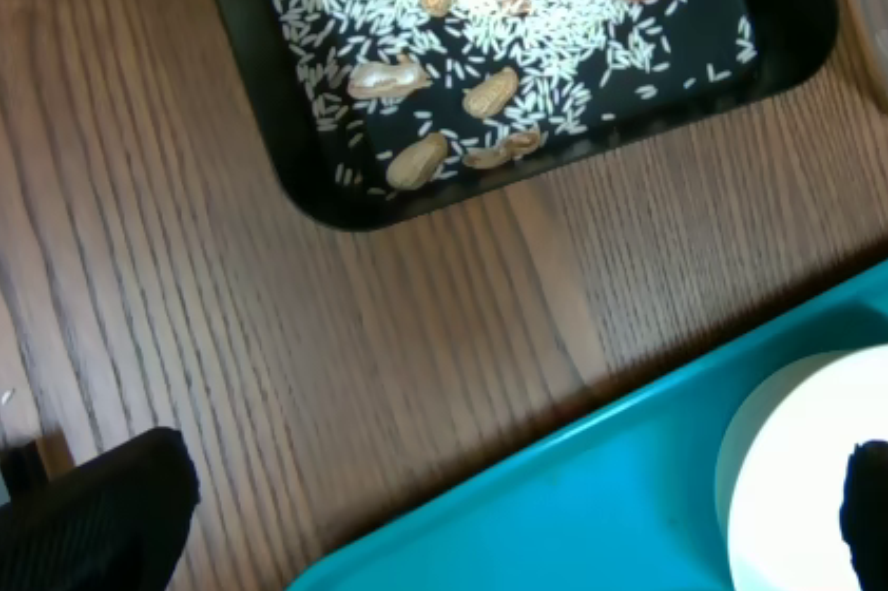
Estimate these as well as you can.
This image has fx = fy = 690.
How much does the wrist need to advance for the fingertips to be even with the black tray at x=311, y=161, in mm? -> 153 mm or so.
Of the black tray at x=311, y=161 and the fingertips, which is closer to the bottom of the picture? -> The fingertips are nearer the bottom of the picture than the black tray at x=311, y=161.
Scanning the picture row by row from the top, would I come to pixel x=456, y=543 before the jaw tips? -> No.
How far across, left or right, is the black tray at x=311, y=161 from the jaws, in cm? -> Approximately 7.2 cm left.
